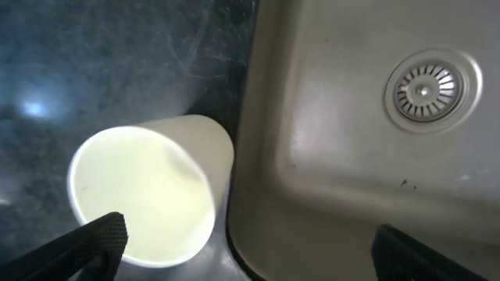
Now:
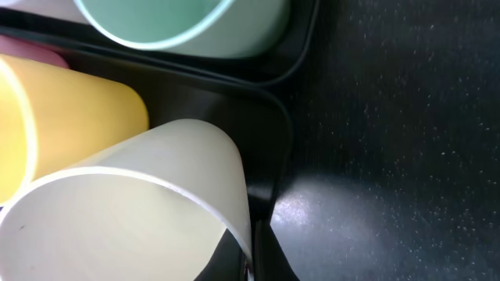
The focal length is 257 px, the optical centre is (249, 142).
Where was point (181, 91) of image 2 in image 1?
out of view
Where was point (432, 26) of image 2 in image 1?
out of view
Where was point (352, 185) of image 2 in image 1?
out of view
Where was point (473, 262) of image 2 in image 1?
out of view
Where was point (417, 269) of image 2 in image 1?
out of view
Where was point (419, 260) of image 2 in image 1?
out of view
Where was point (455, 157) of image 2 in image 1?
out of view
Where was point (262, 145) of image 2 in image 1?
out of view
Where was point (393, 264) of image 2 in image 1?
out of view
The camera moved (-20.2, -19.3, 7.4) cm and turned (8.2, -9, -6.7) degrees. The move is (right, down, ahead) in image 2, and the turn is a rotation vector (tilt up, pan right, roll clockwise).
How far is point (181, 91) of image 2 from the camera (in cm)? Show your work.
In image 1: out of view, so can't triangulate
Depth by eye ≈ 17.0 cm
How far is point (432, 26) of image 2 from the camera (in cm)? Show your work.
In image 1: out of view, so can't triangulate
Depth by eye ≈ 12.1 cm
